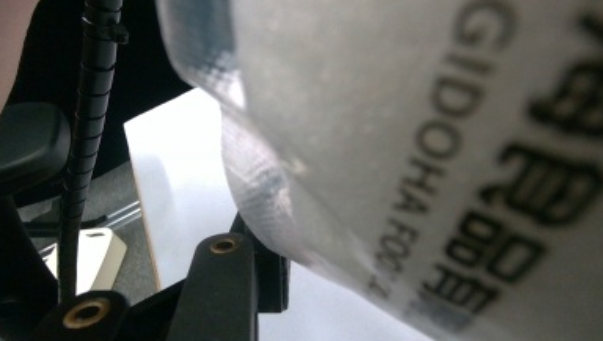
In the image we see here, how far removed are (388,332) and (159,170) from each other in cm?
23.8

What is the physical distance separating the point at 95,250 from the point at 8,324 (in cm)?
92.2

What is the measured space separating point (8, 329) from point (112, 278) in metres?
0.920

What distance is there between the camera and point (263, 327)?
200mm

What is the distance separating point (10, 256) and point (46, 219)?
1252 millimetres

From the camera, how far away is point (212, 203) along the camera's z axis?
0.895 feet

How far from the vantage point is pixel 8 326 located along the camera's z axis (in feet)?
0.922

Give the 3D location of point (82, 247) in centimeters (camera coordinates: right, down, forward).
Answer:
(-70.8, 24.9, 111.2)

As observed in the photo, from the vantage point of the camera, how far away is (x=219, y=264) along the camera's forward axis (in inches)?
2.98

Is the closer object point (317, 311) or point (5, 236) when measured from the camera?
point (317, 311)

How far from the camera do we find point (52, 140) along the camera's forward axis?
0.711ft

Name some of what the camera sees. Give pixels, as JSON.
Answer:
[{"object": "pouch", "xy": [449, 143]}]

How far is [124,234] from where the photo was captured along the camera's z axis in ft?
4.005

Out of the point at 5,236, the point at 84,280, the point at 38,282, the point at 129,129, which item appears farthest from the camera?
the point at 84,280

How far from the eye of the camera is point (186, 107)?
364 millimetres

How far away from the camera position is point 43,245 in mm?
1216

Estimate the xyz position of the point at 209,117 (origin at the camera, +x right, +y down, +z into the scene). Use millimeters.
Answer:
(-91, -53, 344)

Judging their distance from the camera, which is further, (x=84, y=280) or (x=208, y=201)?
(x=84, y=280)
